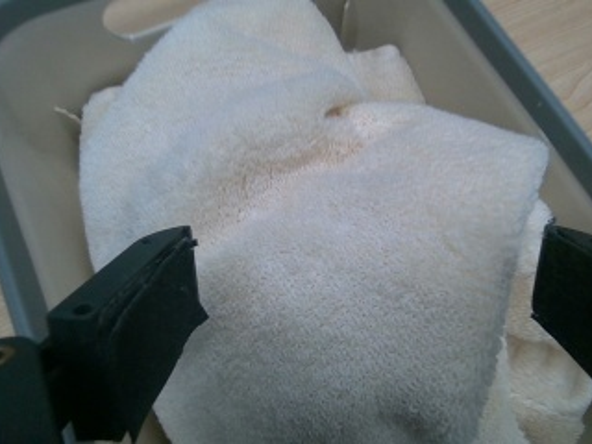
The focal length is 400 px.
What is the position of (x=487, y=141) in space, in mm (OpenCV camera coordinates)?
(62, -26, 125)

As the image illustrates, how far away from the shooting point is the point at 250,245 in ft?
0.369

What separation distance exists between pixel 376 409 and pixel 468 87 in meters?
0.143

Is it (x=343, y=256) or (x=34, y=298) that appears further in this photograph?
(x=34, y=298)

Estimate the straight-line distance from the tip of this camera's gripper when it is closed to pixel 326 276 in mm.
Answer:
16

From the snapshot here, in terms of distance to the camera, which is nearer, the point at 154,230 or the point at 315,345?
the point at 315,345

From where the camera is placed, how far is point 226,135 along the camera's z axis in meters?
0.126

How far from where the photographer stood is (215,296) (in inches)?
4.31

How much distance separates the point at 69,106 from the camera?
0.200m

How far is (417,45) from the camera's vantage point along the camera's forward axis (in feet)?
0.635

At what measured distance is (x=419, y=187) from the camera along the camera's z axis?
0.355ft

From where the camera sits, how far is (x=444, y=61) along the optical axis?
0.591ft

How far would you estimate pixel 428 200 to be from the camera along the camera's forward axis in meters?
0.104

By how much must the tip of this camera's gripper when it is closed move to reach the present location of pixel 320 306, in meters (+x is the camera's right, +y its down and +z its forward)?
(-0.011, 0.013, -0.013)

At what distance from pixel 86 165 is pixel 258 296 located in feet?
0.300

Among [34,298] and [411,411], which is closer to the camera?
[411,411]

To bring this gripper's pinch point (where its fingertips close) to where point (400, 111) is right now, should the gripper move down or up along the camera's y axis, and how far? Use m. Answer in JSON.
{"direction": "up", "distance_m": 0.048}

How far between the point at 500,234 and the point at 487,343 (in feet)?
0.090

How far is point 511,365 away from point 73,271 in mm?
173

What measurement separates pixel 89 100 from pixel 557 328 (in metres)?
0.215

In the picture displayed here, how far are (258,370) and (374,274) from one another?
0.040 metres

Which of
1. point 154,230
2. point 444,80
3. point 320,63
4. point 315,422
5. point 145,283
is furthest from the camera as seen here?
point 444,80

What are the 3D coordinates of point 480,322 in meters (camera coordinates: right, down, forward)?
(0.042, 0.023, 0.088)

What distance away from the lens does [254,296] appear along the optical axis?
0.349ft

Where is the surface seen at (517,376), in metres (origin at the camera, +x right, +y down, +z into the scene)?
(0.089, 0.062, 0.154)

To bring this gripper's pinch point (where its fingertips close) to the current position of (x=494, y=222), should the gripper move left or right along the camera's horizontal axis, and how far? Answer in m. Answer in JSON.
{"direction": "right", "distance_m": 0.033}

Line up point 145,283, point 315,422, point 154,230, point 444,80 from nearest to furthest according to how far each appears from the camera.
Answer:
point 145,283
point 315,422
point 154,230
point 444,80
